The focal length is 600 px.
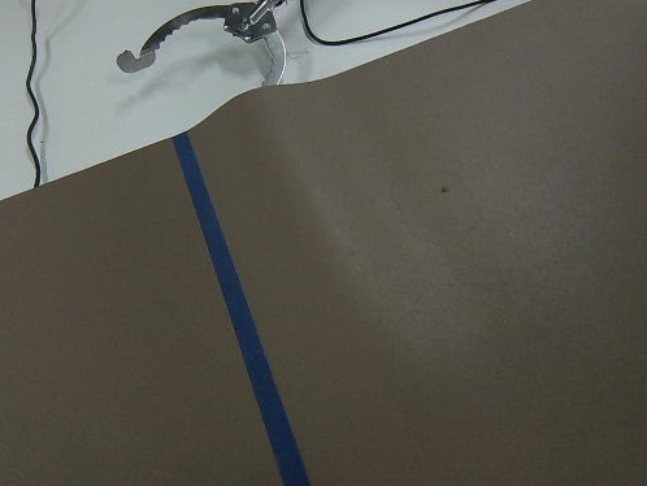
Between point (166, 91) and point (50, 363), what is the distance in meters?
0.344

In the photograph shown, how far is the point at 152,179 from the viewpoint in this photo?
355 mm

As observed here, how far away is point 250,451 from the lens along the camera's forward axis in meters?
0.253

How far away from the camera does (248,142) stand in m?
0.358

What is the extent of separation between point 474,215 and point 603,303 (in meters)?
0.074

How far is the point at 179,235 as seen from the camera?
0.328 m

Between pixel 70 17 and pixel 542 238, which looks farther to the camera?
pixel 70 17

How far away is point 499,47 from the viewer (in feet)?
1.226

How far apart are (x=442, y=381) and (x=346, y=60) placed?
14.89 inches

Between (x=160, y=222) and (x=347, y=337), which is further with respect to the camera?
(x=160, y=222)

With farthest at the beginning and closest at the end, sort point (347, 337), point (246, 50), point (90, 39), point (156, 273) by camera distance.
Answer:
point (90, 39) > point (246, 50) > point (156, 273) > point (347, 337)

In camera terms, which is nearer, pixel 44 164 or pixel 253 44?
pixel 44 164

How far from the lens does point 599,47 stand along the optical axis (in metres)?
0.359

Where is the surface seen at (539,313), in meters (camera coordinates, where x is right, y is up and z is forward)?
(0.096, -0.032, 0.267)

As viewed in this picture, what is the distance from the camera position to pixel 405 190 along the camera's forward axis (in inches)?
12.61

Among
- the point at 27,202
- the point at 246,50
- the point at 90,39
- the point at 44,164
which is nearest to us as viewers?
the point at 27,202

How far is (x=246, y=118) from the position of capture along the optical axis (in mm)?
368

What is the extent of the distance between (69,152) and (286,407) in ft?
1.266

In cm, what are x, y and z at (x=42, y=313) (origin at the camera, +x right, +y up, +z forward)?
(-14.4, -3.6, 31.2)

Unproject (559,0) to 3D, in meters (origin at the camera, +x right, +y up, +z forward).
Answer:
(0.154, 0.158, 0.390)

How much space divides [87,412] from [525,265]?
0.213 m

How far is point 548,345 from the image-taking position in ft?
0.845

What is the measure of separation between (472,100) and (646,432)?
0.201 meters
